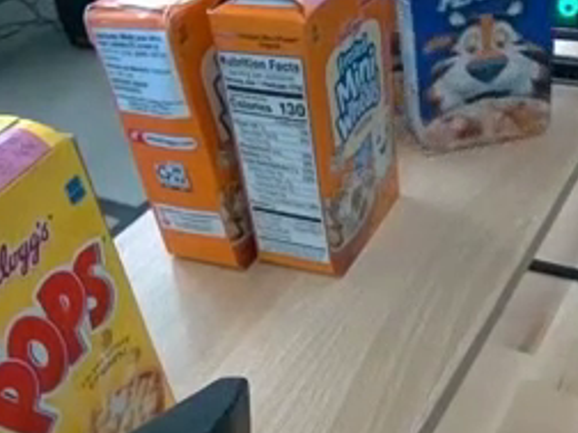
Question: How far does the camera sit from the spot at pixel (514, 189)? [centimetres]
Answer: That's 36.6 cm.

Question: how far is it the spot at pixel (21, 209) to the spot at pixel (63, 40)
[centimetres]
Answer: Estimated: 375.4 cm.

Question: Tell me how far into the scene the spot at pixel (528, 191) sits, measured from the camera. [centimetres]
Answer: Roughly 36.2 cm from the viewpoint.

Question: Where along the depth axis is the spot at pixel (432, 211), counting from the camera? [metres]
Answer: It's 0.361 m away.

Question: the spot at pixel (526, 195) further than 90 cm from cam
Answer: no

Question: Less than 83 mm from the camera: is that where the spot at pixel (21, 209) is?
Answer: no

